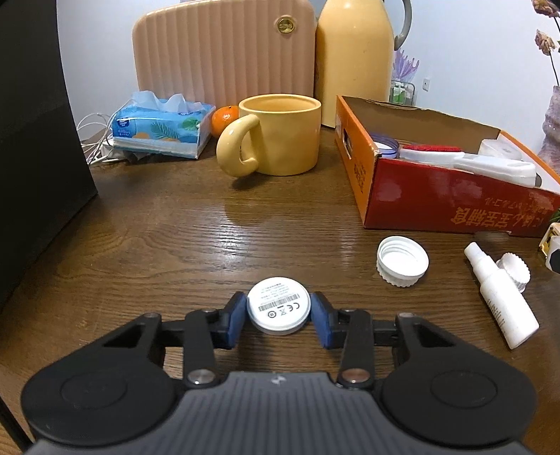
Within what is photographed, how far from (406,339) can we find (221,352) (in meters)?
0.11

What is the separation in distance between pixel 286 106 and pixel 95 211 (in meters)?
0.27

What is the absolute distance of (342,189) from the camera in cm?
27.9

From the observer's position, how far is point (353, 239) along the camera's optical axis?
0.714 ft

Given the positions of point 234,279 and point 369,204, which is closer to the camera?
point 234,279

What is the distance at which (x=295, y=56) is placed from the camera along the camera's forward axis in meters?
0.35

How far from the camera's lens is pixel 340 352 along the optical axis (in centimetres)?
14.3

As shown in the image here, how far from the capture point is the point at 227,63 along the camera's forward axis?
0.35m

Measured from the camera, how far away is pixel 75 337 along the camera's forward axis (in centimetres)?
13.8

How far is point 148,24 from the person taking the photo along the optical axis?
0.29 meters

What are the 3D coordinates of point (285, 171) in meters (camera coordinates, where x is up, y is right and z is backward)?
(0.063, 0.006, -0.295)

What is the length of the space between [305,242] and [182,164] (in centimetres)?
21.1

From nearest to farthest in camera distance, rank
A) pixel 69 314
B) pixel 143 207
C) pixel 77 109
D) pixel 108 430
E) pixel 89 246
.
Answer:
1. pixel 108 430
2. pixel 69 314
3. pixel 89 246
4. pixel 143 207
5. pixel 77 109

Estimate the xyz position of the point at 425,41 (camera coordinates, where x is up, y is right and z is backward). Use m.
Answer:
(1.330, 1.034, -1.323)

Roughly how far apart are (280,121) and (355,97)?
0.17 meters

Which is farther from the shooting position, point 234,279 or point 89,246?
point 89,246

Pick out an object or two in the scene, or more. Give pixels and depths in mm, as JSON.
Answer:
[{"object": "white spray bottle", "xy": [500, 299], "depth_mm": 135}, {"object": "white cap", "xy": [403, 261], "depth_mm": 183}, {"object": "white round disc", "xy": [278, 309], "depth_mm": 157}, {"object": "red cardboard box", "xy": [440, 200], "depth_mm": 197}, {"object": "desk", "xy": [175, 239], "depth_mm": 220}]

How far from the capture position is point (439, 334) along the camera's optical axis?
7.8 cm
